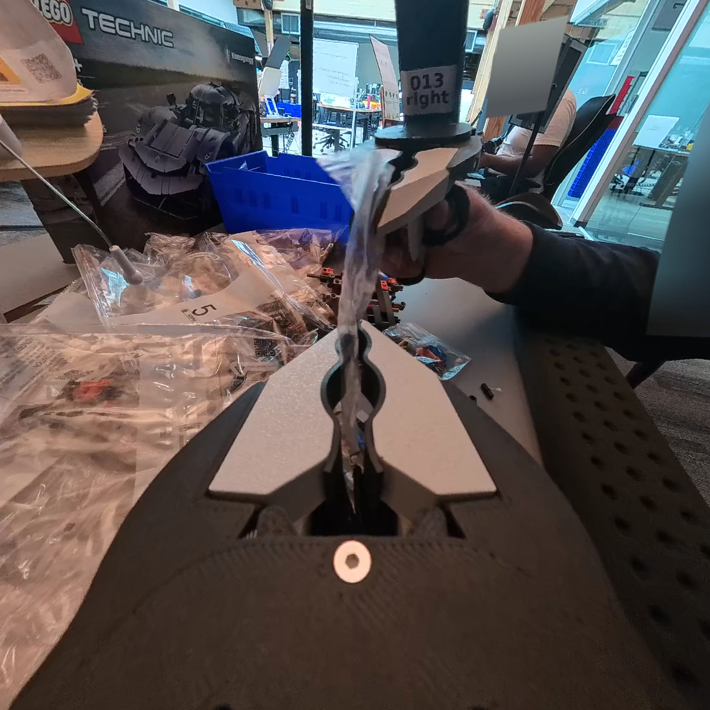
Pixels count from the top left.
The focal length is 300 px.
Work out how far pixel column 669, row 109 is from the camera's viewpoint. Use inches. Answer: About 123 inches from the camera.
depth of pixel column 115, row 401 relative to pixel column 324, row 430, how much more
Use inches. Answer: Something like 5 inches.
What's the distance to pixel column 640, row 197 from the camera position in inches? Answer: Roughly 146 inches from the viewpoint.
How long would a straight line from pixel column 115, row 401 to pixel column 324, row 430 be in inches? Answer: About 8 inches, straight-line.
